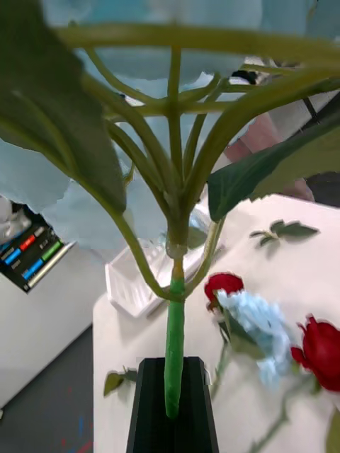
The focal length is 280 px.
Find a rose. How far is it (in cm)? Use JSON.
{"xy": [230, 284], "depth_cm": 57.9}
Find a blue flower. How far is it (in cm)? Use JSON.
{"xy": [268, 328], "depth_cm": 41.9}
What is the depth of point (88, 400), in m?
1.948
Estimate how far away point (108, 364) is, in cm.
75.8
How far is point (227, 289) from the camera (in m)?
0.572
